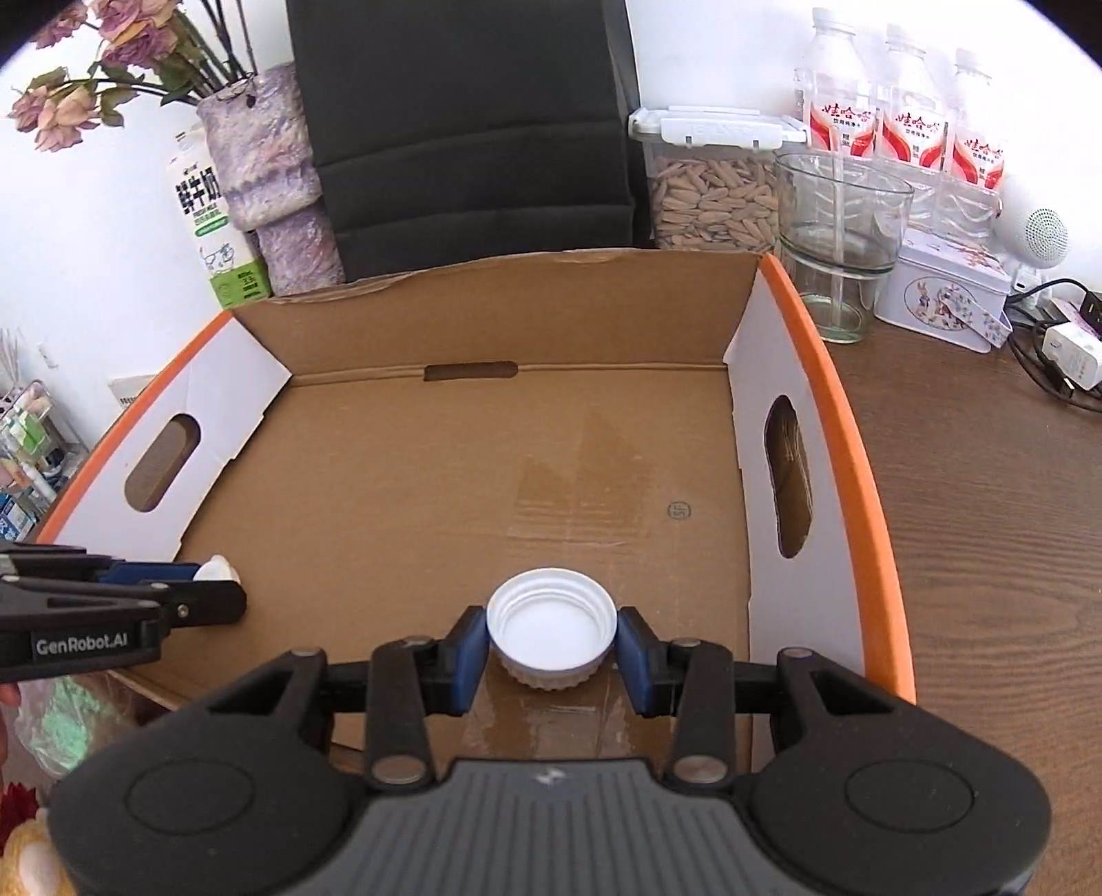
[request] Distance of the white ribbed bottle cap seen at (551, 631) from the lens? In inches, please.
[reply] 5.6 inches
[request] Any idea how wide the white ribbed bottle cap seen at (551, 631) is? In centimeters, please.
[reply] 3.5 centimeters
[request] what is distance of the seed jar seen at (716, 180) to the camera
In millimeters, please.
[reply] 277 millimeters
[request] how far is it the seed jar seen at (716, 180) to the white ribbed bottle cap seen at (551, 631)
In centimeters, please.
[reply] 30.1 centimeters
